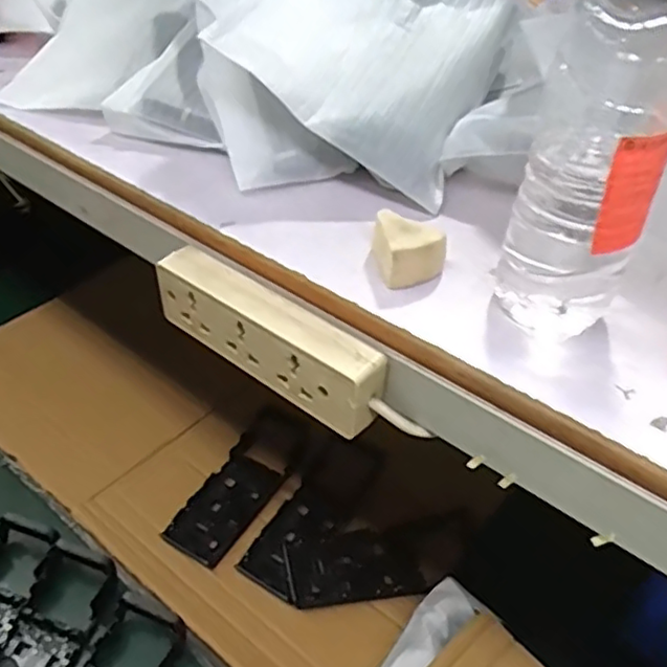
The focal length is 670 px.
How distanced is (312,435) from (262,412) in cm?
7.4

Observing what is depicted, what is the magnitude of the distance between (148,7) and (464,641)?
2.152 feet

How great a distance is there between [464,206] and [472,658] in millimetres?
416

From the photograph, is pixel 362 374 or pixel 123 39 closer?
pixel 362 374

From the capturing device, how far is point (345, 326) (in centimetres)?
40.1

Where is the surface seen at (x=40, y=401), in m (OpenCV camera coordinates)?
(-0.433, 0.101, 0.960)

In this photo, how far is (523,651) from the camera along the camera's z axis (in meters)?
0.627

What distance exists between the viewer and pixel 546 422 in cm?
33.4

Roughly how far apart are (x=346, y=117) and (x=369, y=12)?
12.4 cm

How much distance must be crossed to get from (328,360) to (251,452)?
518 mm

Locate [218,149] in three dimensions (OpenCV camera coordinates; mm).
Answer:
(-90, -143, 514)

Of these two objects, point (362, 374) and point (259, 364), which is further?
point (259, 364)

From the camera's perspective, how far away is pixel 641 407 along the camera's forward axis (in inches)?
13.30

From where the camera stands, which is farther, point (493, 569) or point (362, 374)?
point (493, 569)

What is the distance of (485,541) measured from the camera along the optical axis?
0.773 meters

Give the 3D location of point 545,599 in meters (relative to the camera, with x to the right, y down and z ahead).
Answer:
(0.230, 0.291, 0.740)

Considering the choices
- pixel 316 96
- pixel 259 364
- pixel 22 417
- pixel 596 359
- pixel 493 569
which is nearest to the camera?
pixel 596 359

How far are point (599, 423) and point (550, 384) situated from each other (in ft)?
0.099

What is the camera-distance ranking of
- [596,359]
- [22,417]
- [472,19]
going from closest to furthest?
[596,359] → [472,19] → [22,417]

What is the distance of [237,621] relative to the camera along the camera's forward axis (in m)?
0.696

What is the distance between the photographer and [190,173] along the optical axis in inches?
19.55

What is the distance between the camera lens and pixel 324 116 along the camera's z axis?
1.511ft

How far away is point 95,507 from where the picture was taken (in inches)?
30.95
